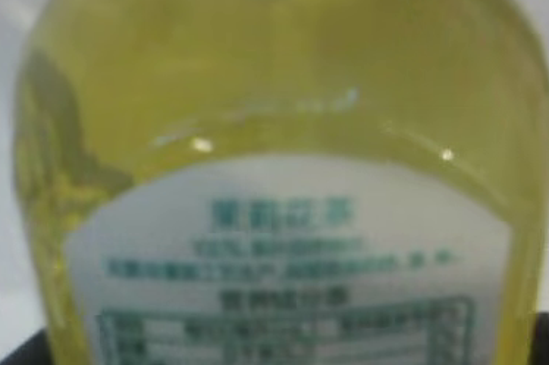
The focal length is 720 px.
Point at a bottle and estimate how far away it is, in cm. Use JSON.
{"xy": [248, 308], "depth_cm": 7.0}
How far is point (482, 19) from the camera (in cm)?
12.2
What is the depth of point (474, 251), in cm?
7.0
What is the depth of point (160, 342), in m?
0.073
